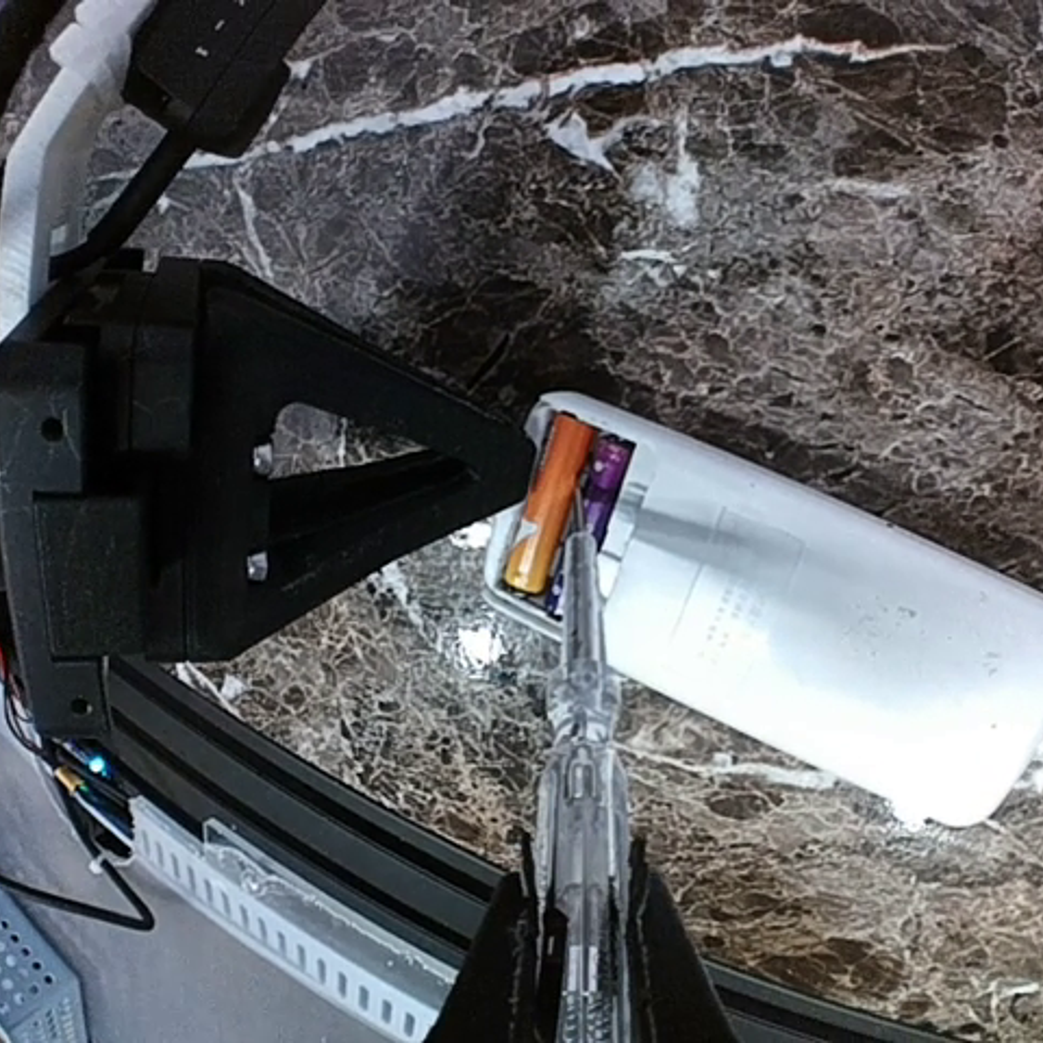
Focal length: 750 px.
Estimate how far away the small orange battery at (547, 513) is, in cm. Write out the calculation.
Actual span ≈ 4.1 cm
Opposite edges: (522, 589), (578, 422)
Span in the image = sqrt((578 - 522)^2 + (589 - 422)^2) = 176 px
Distance from the camera = focal length * actual span / span in the image = 750 * 4.1 / 176 = 17.5 cm
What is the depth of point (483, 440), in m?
0.15
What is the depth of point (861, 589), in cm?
13.9
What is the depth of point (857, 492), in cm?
15.3
